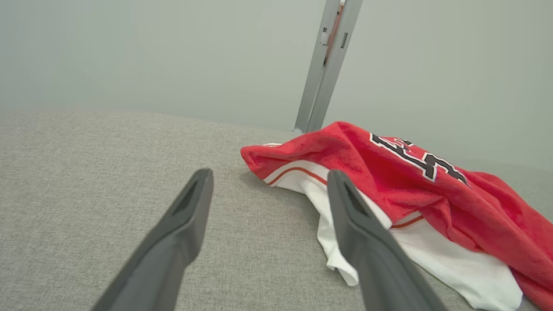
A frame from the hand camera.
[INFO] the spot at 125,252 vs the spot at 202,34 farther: the spot at 202,34
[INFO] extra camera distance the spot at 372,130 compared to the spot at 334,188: 0.718 m
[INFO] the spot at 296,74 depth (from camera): 0.716 m
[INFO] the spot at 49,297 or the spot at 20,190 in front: the spot at 49,297
